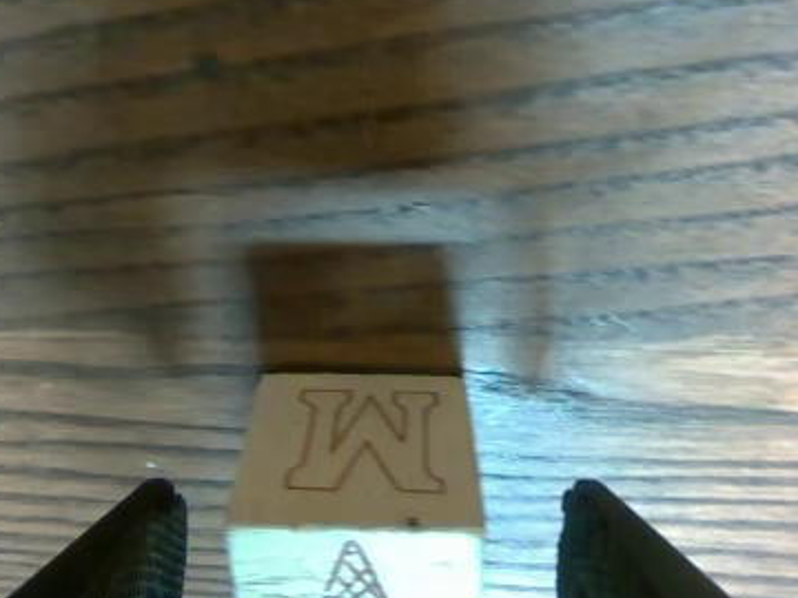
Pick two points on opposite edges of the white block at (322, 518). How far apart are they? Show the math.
True span ~ 2.9 cm
Opposite edges: (231, 518), (482, 518)
Apparent span = 482 - 231 = 251 px
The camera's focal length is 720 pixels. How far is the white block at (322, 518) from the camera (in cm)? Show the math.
Distance = focal length * true span / apparent span = 720 * 2.9 / 251 = 8.3 cm
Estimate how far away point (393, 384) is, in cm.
10.4
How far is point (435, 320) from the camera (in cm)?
10.3
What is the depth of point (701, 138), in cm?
8.9
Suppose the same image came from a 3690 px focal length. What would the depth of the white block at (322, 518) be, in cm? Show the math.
Distance = focal length * true span / apparent span = 3690 * 2.9 / 251 = 42.6 cm
